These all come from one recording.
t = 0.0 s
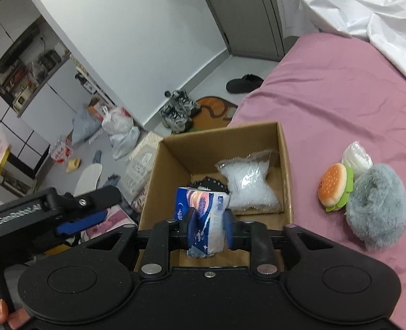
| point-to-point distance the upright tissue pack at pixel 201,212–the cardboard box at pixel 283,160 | 3.5 inches |
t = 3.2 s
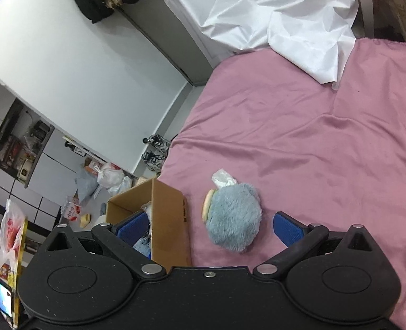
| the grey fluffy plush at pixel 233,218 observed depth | 8.4 inches |
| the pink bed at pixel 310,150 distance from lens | 10.0 inches |
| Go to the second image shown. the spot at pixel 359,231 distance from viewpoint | 2.6 inches |
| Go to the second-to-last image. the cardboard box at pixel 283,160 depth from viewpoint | 6.5 inches |
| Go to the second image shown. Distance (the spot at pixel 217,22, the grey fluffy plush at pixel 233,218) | 21.0 inches |
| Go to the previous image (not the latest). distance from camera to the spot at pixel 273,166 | 9.3 inches |
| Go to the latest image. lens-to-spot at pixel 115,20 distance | 38.3 inches |
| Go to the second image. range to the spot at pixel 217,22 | 18.2 inches |
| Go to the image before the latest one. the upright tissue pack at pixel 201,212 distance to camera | 5.2 inches |
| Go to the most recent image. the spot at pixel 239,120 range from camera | 14.7 inches |
